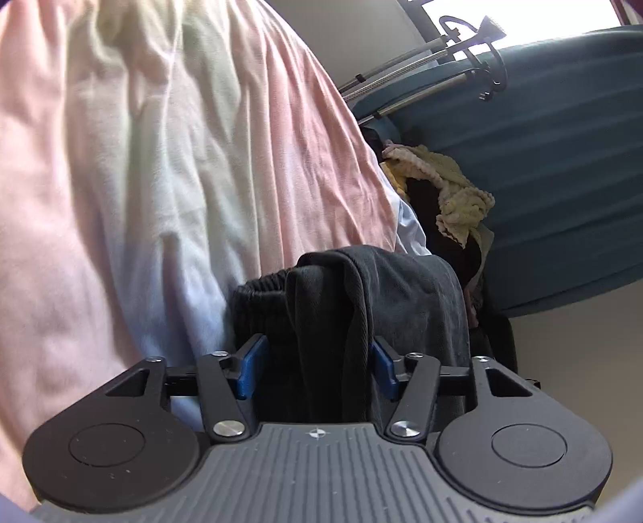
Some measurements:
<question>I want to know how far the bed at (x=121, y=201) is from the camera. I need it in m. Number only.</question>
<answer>0.139</answer>
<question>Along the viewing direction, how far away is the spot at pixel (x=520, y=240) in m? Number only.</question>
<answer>1.460</answer>
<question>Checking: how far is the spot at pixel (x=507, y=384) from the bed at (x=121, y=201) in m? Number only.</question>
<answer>0.195</answer>
